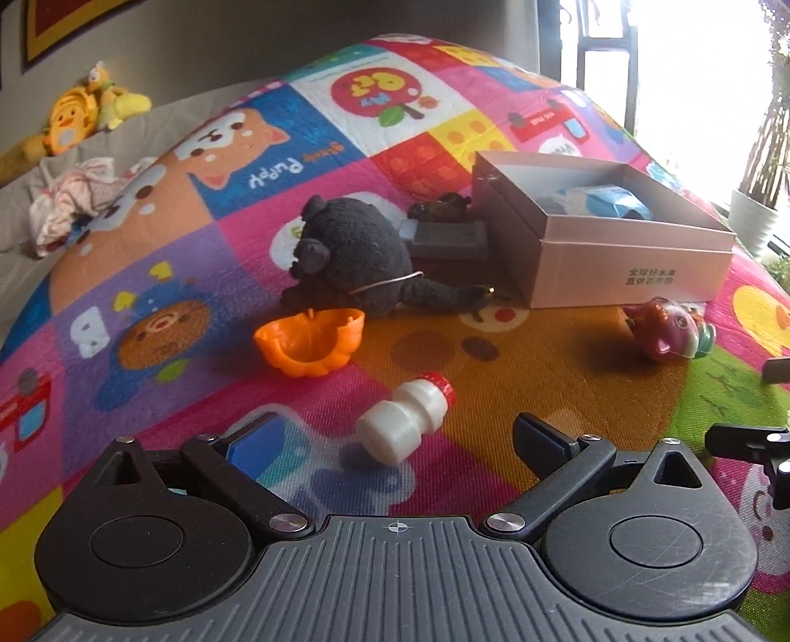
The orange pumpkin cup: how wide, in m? Approx. 0.056m.
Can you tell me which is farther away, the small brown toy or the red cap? The small brown toy.
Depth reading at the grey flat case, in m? Approx. 0.307m.
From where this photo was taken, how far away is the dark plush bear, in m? Approx. 0.202m.
